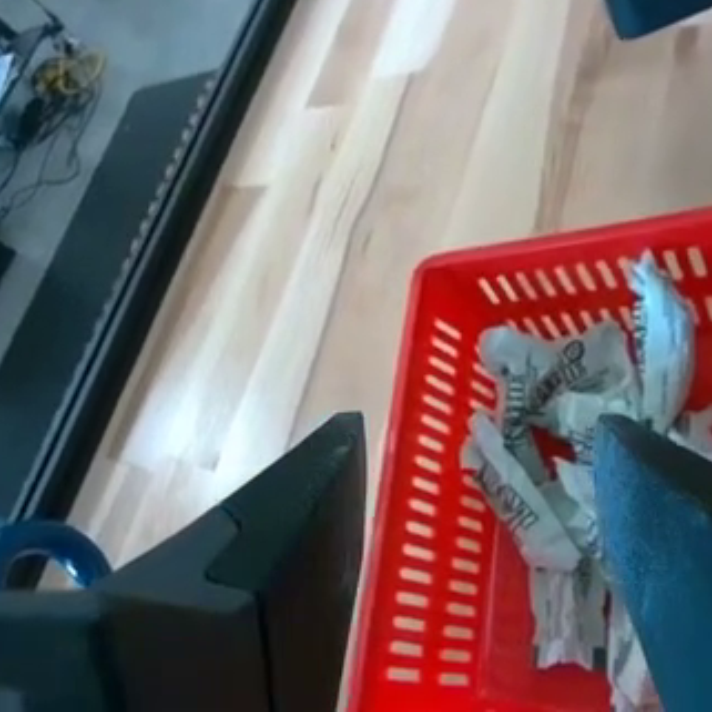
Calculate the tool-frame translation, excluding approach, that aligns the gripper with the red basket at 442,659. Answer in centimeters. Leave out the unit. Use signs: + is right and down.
[-0.2, 12.2]
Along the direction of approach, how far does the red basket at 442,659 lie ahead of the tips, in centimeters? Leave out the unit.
7.8
